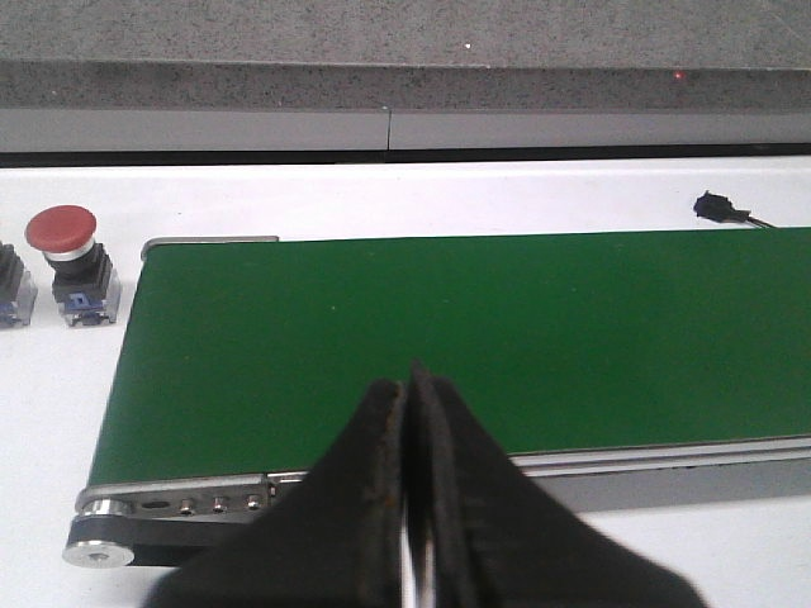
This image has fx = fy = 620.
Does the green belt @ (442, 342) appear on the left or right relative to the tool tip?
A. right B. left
A
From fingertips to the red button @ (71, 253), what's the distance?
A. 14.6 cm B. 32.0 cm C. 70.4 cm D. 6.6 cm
B
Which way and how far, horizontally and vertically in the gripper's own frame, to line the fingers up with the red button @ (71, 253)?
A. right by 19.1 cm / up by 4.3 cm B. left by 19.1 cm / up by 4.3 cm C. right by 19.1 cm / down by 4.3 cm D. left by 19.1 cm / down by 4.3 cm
D
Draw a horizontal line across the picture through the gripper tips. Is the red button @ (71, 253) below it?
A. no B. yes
A
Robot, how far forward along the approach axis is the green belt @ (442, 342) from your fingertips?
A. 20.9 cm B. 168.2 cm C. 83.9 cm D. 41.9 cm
A
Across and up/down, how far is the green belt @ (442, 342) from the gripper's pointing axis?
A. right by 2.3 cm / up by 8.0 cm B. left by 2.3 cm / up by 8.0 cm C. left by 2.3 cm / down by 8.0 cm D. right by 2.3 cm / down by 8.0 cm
D
